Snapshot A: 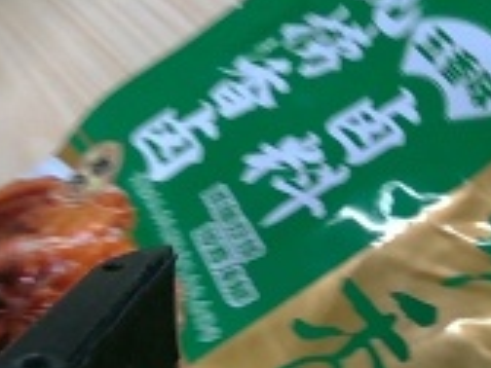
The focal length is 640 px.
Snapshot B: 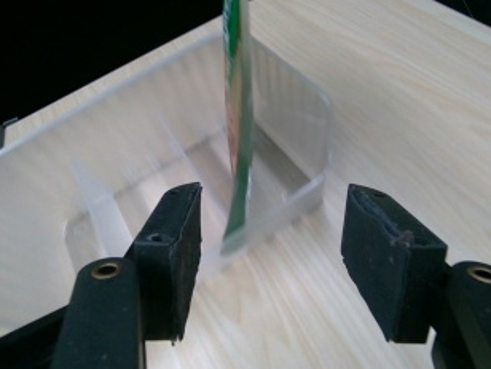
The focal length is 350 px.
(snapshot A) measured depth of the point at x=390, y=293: 14.2 cm
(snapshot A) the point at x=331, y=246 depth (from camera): 15.4 cm
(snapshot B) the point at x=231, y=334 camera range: 24.3 cm
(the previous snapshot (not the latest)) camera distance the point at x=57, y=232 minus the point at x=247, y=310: 4.0 cm
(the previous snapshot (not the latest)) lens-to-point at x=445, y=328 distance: 13.3 cm
